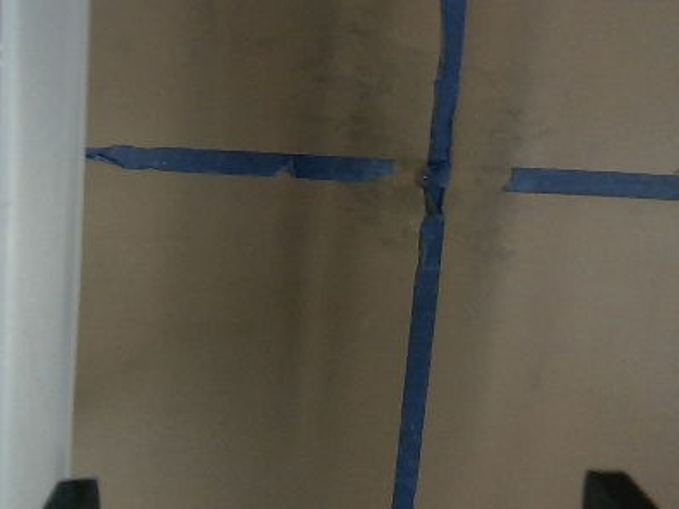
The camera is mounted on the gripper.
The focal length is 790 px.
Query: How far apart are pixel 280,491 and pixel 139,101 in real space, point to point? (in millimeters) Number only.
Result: 182
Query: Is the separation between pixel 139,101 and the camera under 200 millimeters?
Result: nope
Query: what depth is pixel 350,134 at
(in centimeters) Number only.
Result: 31.2
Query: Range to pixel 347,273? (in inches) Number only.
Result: 13.0
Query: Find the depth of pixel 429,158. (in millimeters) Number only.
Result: 316
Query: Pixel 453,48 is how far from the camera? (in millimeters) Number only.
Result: 303
